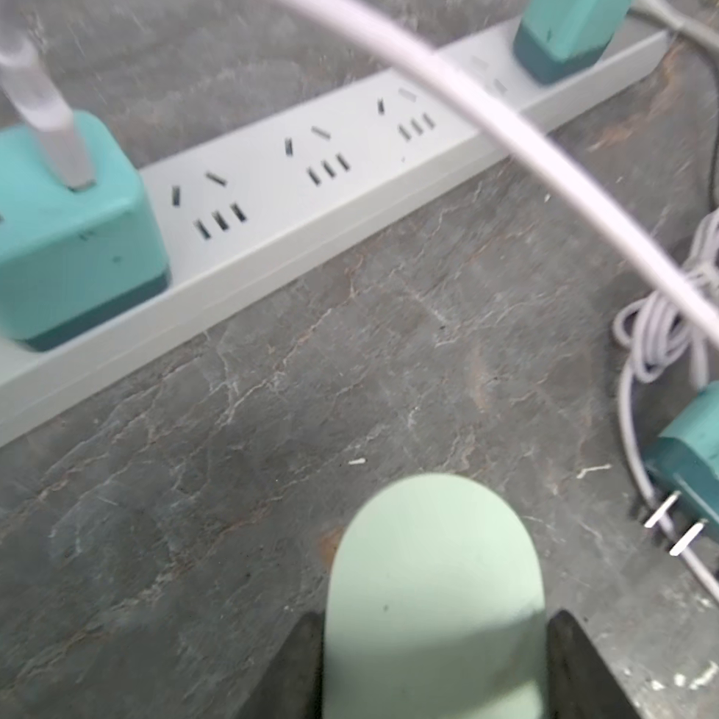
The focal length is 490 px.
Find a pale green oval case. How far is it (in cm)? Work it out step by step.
Location: (435, 608)
Edges: (325, 629), (545, 629)
Size in pixels = 545 − 325 = 220 px
Real size ≈ 3.7 cm
Distance from the camera = focal length × real size ÷ size in pixels = 490 × 3.7 ÷ 220 = 8.2 cm
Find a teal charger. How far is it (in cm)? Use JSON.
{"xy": [53, 256], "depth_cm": 10.4}
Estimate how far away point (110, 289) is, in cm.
12.6
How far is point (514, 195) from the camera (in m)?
0.236
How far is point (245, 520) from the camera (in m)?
0.157
